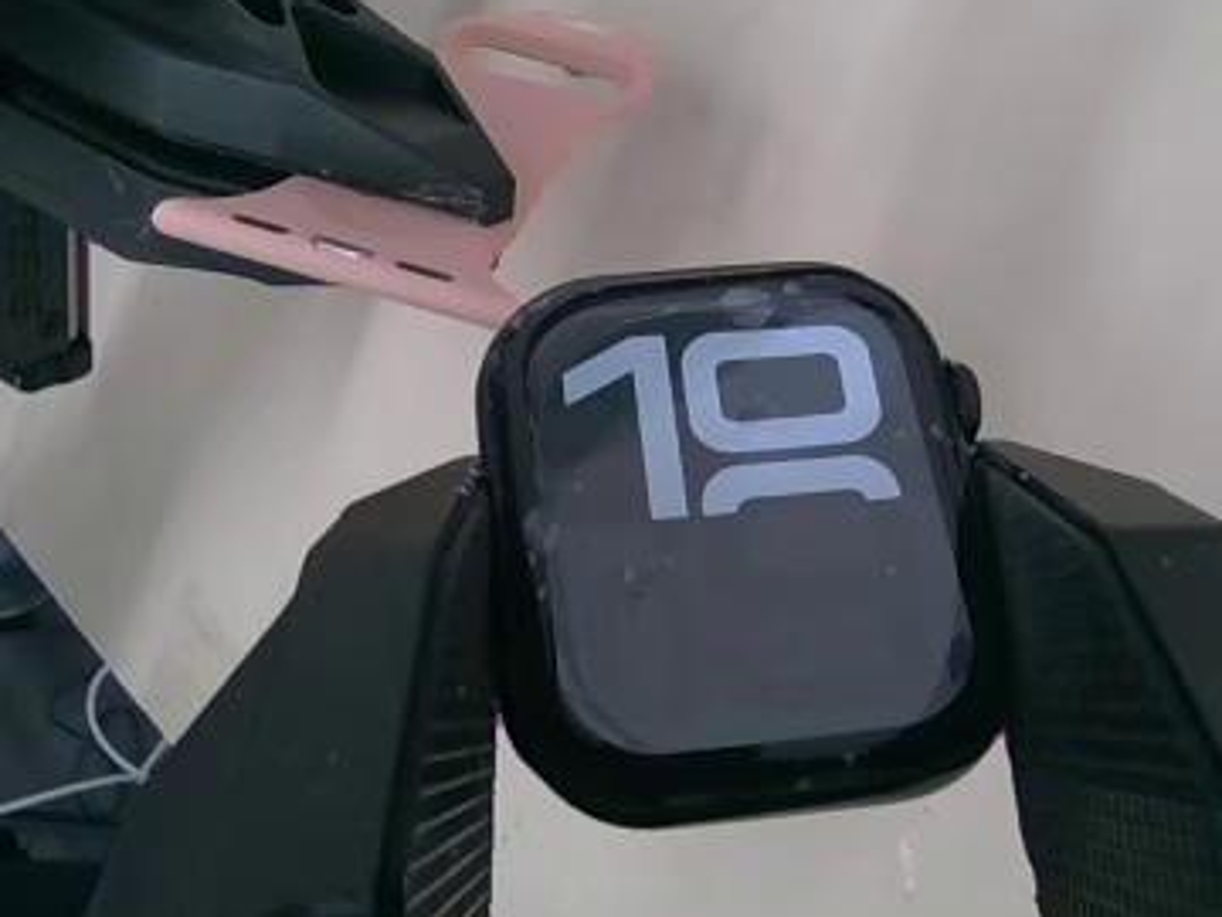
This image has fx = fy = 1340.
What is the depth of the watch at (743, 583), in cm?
9.8
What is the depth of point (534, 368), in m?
0.099
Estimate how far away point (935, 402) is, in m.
0.098
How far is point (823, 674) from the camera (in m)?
0.088
